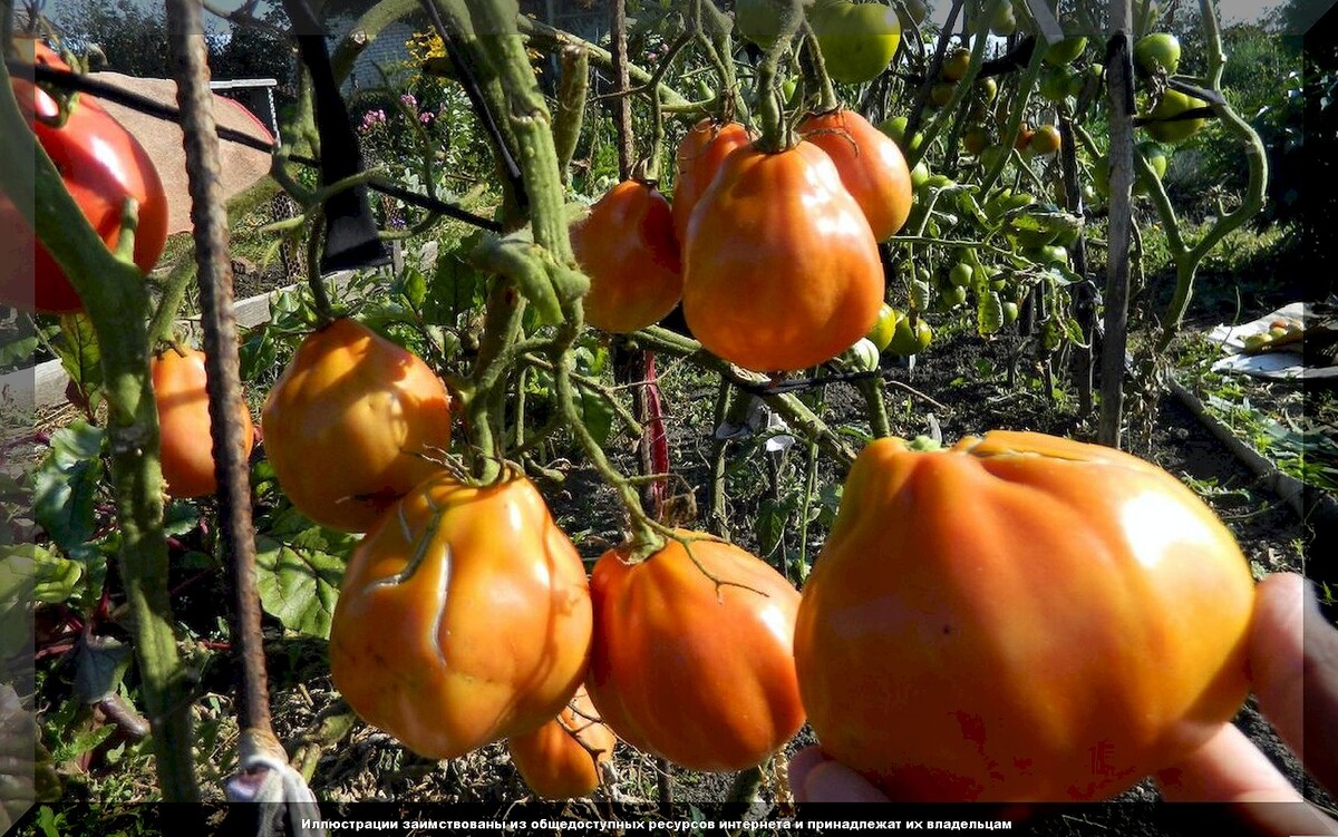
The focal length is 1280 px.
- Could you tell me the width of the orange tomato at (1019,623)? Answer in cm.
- 12 centimetres
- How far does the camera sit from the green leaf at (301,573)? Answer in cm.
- 64 centimetres
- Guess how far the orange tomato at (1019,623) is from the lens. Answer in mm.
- 331 millimetres
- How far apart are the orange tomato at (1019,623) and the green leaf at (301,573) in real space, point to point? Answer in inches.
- 16 inches
